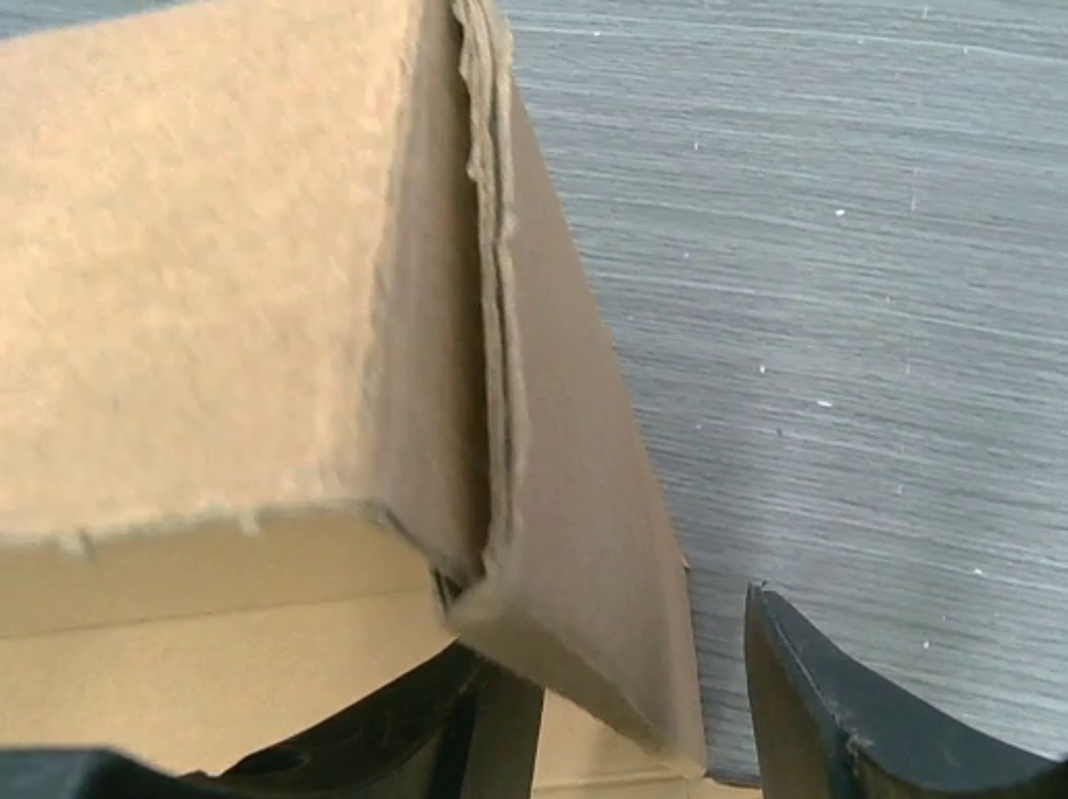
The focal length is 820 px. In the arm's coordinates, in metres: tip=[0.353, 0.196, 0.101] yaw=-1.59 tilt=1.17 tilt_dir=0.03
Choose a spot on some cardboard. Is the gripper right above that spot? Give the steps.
Cardboard: pixel (309, 369)
Spot straight below the gripper: (638, 602)
Offset right in the image ≈ -0.007 m
Offset up in the image ≈ -0.002 m
Image right, in the arm's axes = (cos(yaw), sin(yaw)) = (cos(-1.59), sin(-1.59)) = (-0.019, -1.000)
Image up, in the arm's axes = (-sin(yaw), cos(yaw)) = (1.000, -0.019)
Move = offset right · image right + offset up · image up = -0.007 · (-0.019, -1.000) + (-0.002) · (1.000, -0.019) = (-0.002, 0.007) m
New position = tip + move = (0.353, 0.196) + (-0.002, 0.007) = (0.351, 0.203) m
Distance to move = √((-0.002)² + 0.007²) = 0.007 m
Lined up (within 0.02 m)? 0.007 < 0.02, so yes
